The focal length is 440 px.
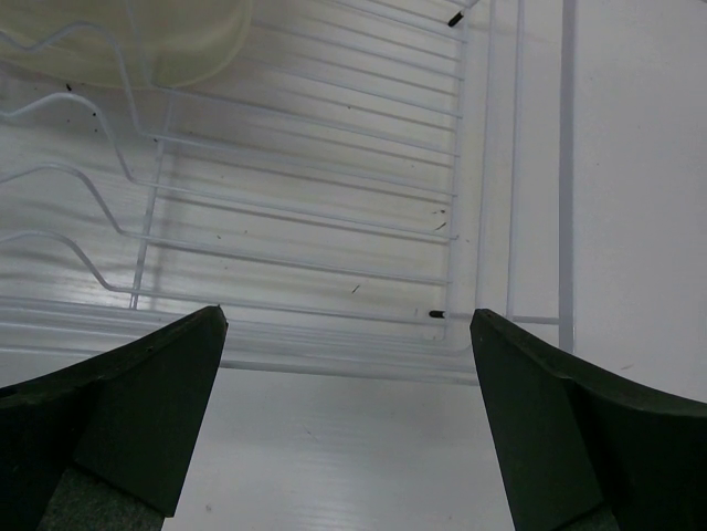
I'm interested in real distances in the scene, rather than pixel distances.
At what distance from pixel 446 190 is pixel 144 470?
0.889 ft

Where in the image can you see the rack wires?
(309, 211)

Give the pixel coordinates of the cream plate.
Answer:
(154, 44)

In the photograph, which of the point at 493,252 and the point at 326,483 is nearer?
the point at 326,483

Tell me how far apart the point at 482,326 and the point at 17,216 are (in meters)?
0.267

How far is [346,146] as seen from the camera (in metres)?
0.309

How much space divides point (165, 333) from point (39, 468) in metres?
0.050

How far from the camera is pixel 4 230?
0.246 metres

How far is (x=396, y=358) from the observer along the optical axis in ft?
0.986

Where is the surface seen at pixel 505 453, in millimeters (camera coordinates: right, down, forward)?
(37, 50, 113)

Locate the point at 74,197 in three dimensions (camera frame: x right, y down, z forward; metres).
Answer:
(-0.173, -0.039, 0.257)

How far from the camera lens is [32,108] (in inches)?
10.02

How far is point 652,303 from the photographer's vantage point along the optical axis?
37.4cm

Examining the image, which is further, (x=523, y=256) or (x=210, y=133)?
(x=523, y=256)

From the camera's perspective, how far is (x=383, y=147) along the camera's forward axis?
1.042ft

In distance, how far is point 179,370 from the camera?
0.388 ft

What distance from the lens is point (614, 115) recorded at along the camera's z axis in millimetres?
388

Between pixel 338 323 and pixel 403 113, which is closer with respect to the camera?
pixel 338 323
